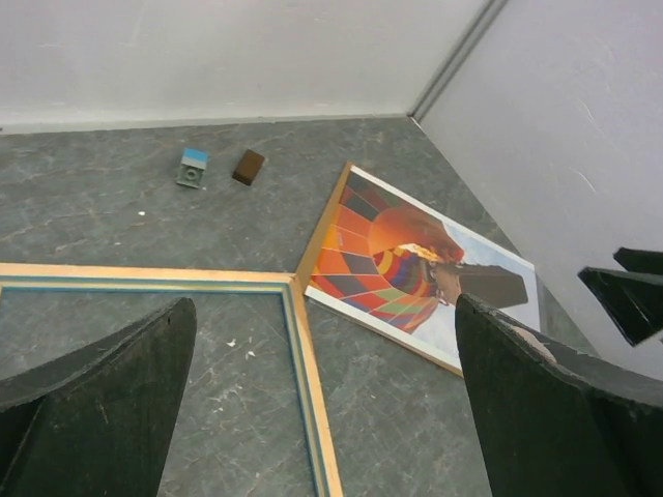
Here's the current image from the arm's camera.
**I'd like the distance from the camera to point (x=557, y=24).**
768 mm.

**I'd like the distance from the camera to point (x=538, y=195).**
855 mm.

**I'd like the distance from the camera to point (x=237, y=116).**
743 mm.

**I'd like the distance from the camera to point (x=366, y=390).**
546 mm.

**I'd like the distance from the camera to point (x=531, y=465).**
93 mm.

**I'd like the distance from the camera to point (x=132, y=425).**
99 mm.

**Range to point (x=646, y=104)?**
692 mm.

